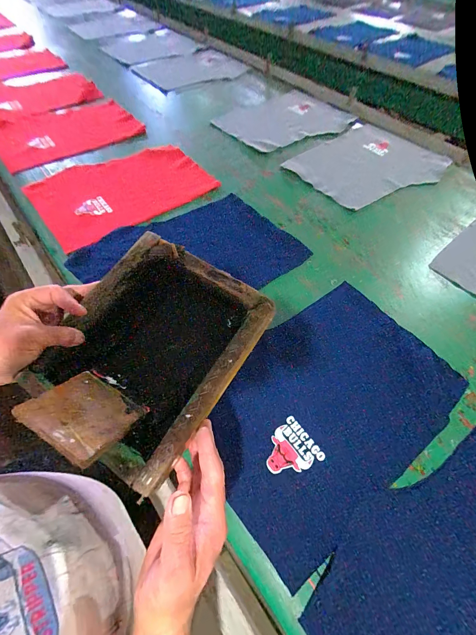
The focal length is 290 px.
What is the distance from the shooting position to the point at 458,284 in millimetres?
665

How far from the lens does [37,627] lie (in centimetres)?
22.4

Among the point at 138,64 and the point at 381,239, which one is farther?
the point at 138,64

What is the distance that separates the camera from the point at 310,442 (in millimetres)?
480

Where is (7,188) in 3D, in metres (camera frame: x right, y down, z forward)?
(-0.700, -0.392, 0.878)

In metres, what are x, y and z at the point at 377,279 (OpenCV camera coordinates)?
(0.319, -0.088, 0.662)

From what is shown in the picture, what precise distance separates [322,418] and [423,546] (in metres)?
0.212

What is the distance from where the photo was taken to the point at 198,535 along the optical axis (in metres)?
0.264

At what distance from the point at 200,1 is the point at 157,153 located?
58.48 inches

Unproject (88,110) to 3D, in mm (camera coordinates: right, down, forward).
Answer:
(-551, -764, 1069)

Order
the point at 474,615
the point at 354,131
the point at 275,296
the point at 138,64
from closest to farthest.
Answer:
1. the point at 474,615
2. the point at 275,296
3. the point at 354,131
4. the point at 138,64

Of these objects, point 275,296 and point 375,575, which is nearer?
point 375,575

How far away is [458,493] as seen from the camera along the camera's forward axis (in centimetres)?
45.1

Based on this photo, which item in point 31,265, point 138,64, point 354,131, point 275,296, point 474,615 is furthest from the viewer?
point 138,64

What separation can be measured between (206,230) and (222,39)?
1220 mm

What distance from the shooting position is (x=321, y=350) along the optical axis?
564 mm

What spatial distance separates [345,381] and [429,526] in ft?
0.772

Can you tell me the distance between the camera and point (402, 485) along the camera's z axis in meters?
0.454

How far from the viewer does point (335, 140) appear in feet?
3.269

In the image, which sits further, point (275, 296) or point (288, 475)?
point (275, 296)

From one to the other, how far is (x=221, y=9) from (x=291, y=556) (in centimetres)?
257.9

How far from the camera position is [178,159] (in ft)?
2.775

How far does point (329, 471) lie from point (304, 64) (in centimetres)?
166.2
